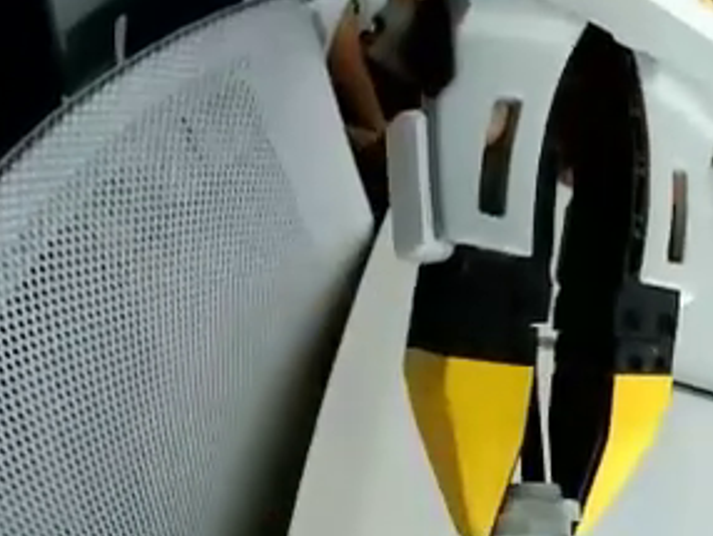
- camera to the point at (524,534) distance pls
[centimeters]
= 10.0
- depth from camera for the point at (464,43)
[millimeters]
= 100
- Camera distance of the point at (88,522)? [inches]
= 6.8
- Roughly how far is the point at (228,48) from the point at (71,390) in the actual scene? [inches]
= 6.2
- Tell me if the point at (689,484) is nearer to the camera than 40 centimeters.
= Yes.
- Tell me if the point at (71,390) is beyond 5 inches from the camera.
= Yes.
